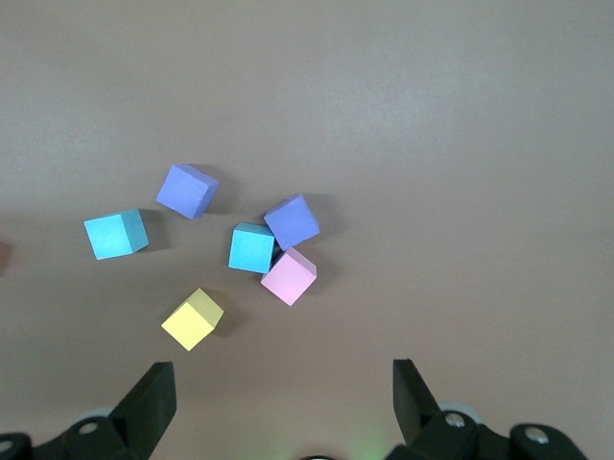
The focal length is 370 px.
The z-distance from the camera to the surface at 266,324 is sixty-four centimetres.
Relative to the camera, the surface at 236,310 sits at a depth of sixty-four centimetres.
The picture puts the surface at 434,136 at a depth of fifty-six centimetres.
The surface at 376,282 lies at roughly sixty-two centimetres from the camera.
